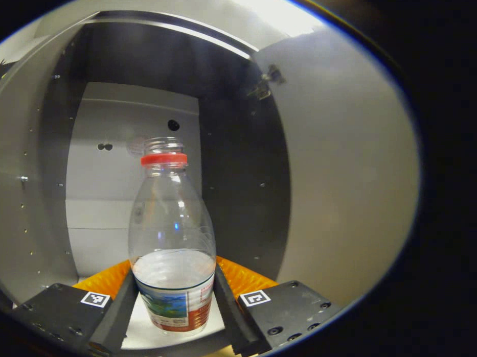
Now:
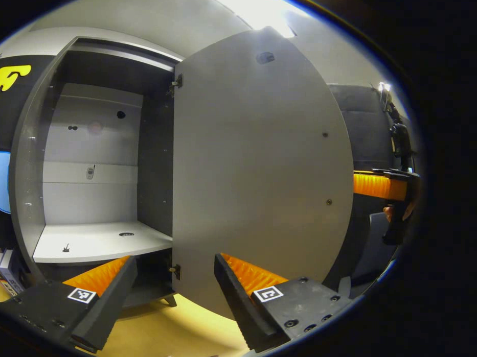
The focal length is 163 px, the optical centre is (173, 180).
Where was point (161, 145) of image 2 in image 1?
[257, 174]
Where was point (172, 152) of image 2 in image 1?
[285, 190]
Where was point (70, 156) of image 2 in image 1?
[105, 189]
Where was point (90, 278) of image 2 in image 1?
on the gripper
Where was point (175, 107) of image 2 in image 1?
[279, 114]
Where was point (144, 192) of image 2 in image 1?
[221, 238]
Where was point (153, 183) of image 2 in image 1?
[241, 231]
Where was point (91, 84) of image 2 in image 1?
[125, 83]
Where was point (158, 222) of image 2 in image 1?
hidden
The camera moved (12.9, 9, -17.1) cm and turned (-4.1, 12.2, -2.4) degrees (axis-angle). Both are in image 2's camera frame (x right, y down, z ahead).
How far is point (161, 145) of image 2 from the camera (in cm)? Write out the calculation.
In image 1: (257, 174)
Lens distortion: too large to triangulate
Depth: about 47.0 cm
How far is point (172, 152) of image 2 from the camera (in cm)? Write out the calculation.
In image 1: (285, 190)
Lens distortion: too large to triangulate
Depth: about 41.9 cm
